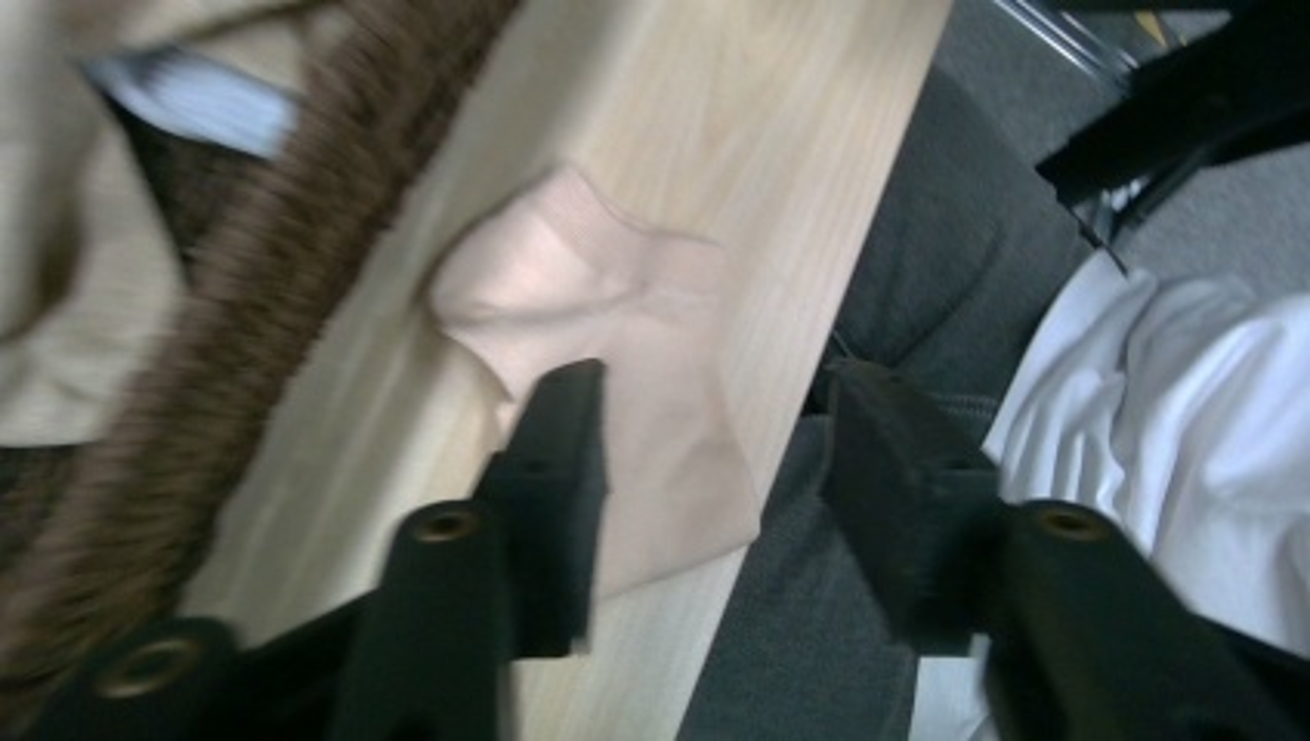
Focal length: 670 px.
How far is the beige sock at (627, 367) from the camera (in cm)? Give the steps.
Actual size ≈ 13.0 cm
Edges: (525, 193), (733, 547)
Apparent size = √((733 - 525)² + (547 - 193)²) = 411 px
Depth = focal length · actual size / apparent size = 670 · 13.0 / 411 = 21.2 cm
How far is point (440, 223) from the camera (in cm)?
20.4
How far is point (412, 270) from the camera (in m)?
0.20
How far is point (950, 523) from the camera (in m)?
0.07
